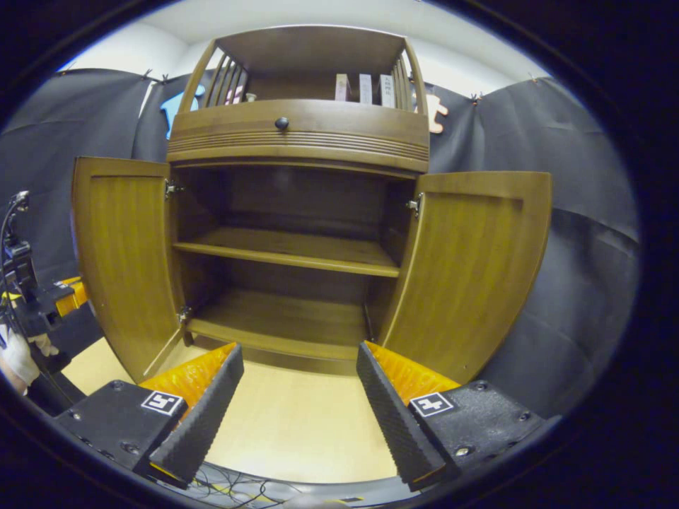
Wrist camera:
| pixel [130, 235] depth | 30.6 centimetres |
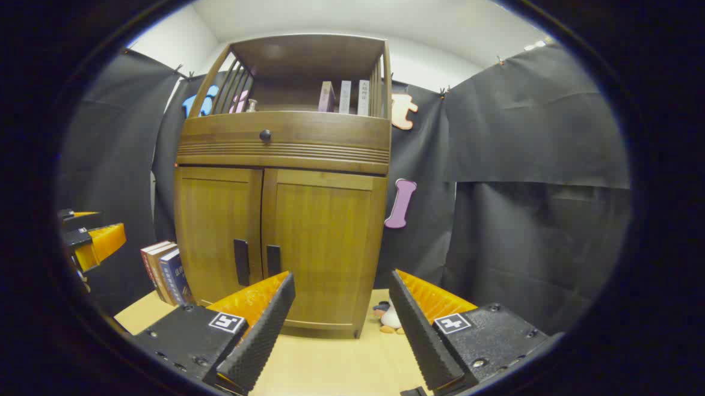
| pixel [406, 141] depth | 105.3 centimetres |
